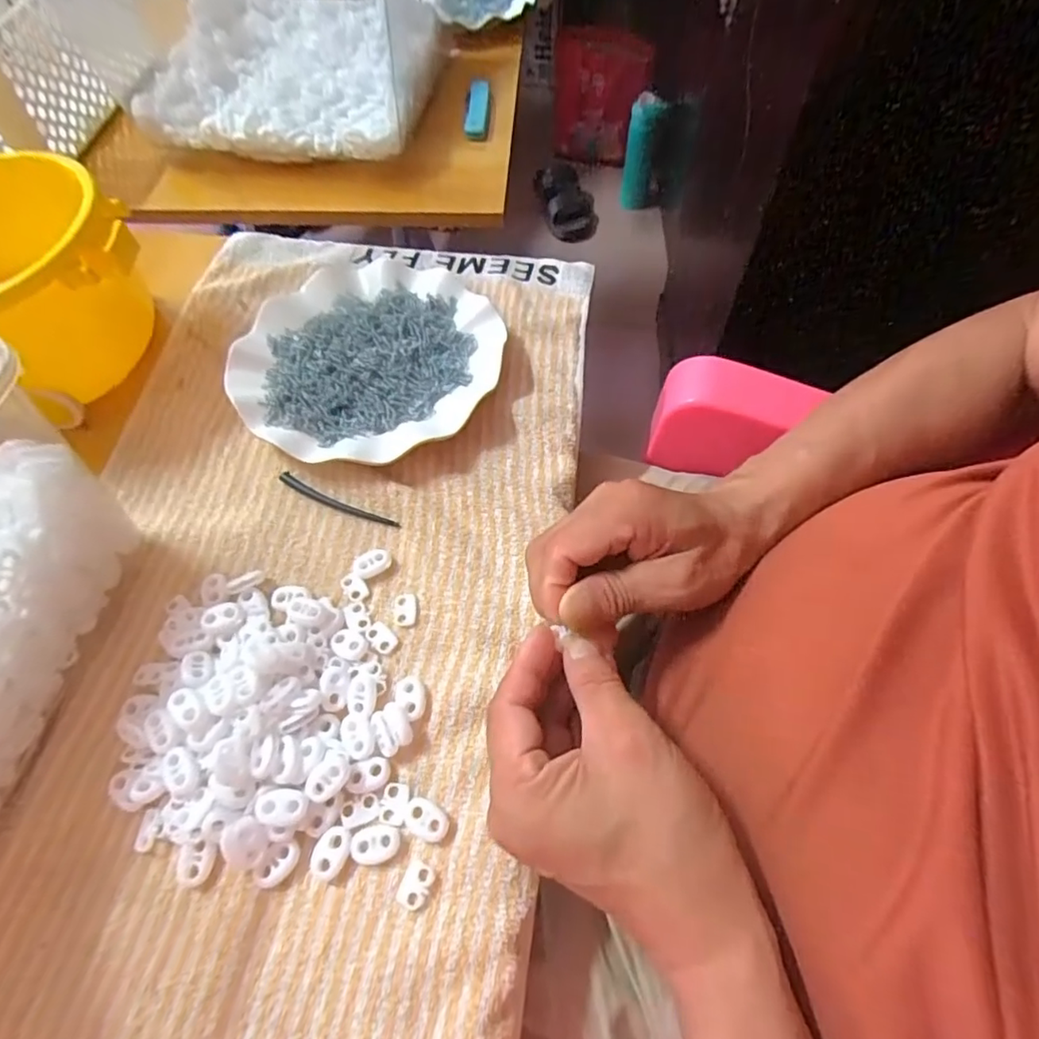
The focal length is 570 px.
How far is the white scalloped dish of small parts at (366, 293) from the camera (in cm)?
40.2
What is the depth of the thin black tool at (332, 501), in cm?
36.0
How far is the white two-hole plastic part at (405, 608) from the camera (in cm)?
32.4
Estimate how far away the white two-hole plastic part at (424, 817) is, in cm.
27.1
